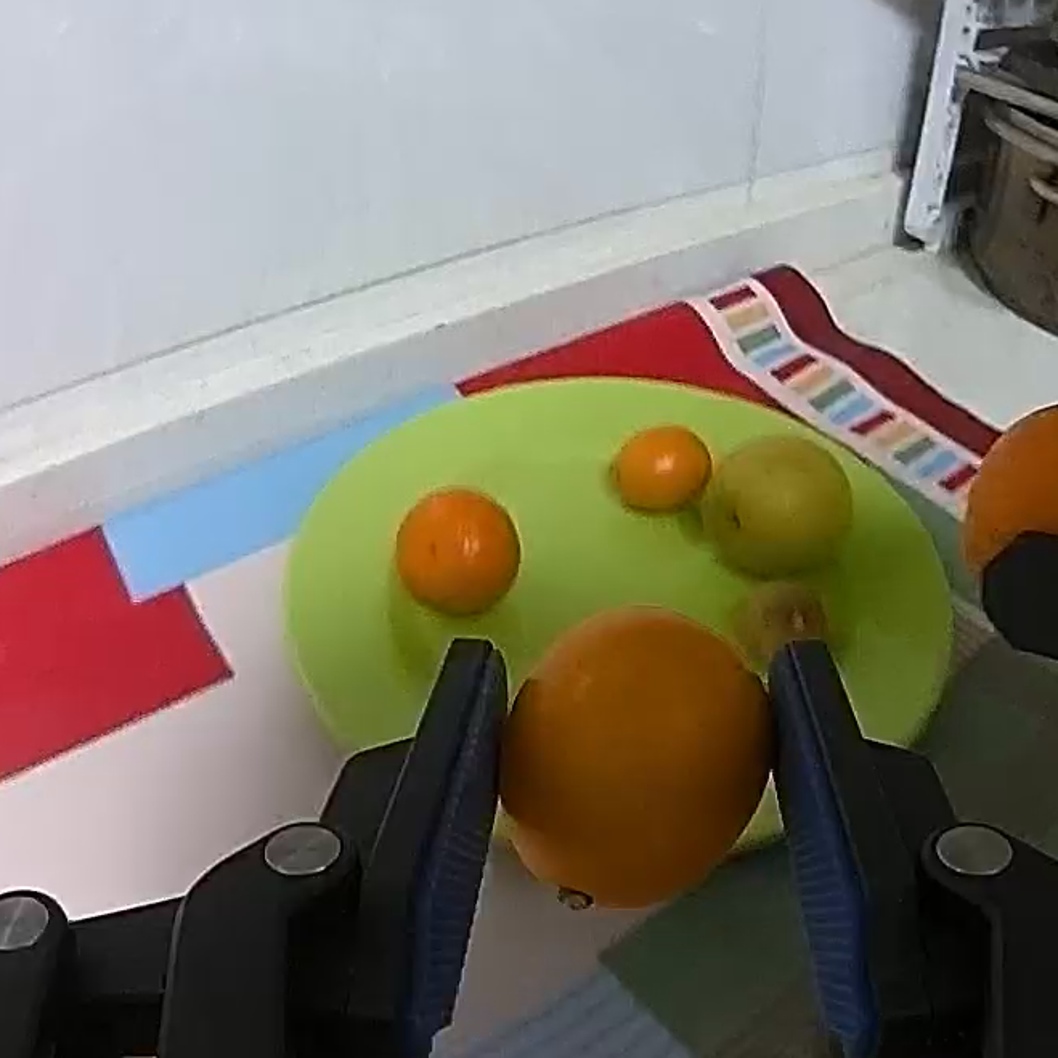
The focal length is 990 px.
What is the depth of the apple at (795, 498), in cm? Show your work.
Real size ~ 5.1 cm
Edge pixels: (708, 534), (846, 478)
Apparent size = sqrt((846 - 708)**2 + (534 - 478)**2) = 149 px
Distance = focal length * real size / apparent size = 990 * 5.1 / 149 = 33.9 cm
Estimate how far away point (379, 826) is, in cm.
8.3
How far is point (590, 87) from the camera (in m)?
0.414
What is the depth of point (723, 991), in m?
0.219
